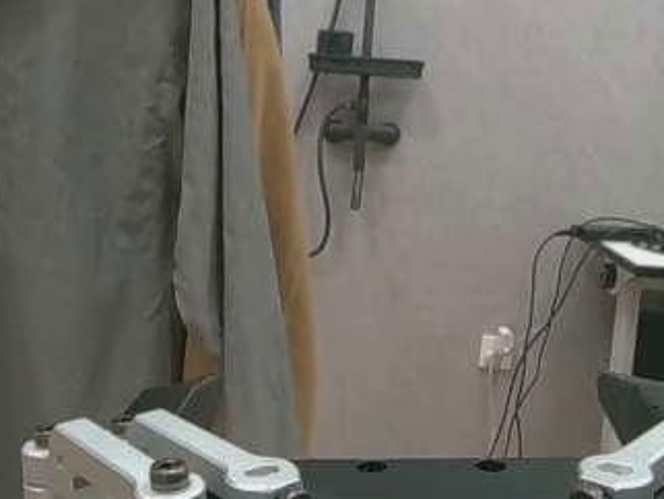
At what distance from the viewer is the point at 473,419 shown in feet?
7.155

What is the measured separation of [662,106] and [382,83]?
715 millimetres

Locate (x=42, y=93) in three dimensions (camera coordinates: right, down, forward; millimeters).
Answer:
(-216, -116, 611)

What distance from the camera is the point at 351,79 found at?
202.6 cm

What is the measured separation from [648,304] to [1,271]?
154.5 centimetres

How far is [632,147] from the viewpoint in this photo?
6.670 feet

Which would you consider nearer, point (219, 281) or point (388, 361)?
point (219, 281)

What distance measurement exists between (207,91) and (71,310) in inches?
7.77

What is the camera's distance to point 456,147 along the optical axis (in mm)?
2057

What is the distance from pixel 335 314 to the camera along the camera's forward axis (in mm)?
2147

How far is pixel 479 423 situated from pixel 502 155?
28.19 inches

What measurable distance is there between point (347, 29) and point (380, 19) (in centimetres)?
8.7

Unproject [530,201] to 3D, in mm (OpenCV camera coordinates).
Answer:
(512, -125, 2070)

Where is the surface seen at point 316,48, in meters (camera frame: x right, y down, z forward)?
(-0.036, -0.480, 1.925)

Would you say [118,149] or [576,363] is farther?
[576,363]

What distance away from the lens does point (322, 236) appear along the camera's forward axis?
6.891 ft

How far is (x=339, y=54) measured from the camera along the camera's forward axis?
192.0 cm

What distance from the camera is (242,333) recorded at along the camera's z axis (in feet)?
2.060

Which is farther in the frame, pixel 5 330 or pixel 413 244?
pixel 413 244

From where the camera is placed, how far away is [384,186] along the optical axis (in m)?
2.084

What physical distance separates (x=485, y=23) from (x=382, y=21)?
0.259 meters
